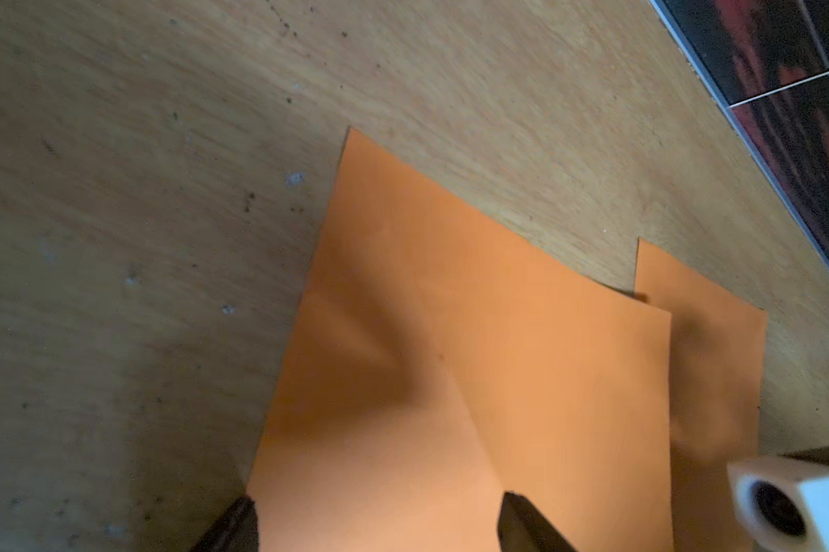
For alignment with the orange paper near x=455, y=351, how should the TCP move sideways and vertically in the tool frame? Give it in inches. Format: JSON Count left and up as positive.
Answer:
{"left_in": -1.3, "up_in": 0.6}
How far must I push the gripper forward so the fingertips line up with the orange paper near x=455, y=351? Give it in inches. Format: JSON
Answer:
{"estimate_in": 2.1}
